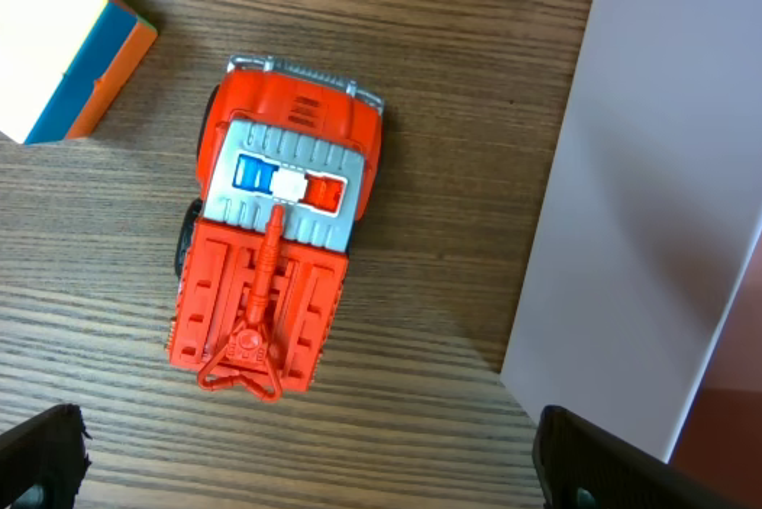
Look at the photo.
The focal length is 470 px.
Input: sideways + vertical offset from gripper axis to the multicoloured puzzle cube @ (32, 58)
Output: left: 7.7 centimetres, up: 6.6 centimetres
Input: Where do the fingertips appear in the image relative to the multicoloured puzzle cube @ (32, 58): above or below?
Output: below
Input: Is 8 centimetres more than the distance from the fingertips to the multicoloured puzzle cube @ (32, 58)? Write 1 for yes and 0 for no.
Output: 0
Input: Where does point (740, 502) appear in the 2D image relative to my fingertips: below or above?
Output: below
